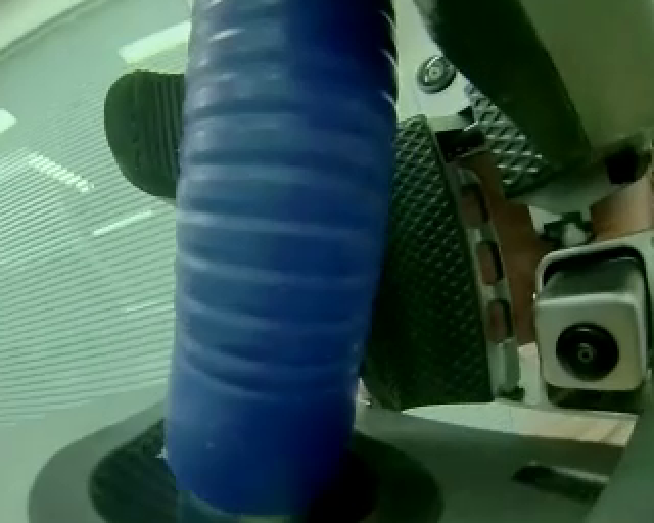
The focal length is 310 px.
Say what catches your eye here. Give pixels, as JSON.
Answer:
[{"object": "grip", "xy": [281, 176]}]

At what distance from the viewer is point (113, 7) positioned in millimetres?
743

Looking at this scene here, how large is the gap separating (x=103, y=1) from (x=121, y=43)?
0.325m

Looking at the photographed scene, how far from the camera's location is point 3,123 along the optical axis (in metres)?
0.652

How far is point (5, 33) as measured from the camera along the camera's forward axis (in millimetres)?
653

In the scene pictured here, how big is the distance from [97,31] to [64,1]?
0.366 m

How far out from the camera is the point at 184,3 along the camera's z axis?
0.773m

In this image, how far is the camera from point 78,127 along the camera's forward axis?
698 mm

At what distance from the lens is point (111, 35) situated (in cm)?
73.3

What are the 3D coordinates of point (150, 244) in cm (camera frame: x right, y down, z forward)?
(-45.1, -4.0, 70.6)

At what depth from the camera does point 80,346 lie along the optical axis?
2.162 feet

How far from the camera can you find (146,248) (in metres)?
0.705

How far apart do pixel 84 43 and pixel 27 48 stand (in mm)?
354

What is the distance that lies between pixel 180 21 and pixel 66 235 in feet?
2.676

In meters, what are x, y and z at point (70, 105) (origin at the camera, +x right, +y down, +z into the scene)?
(-0.817, -0.528, 0.698)
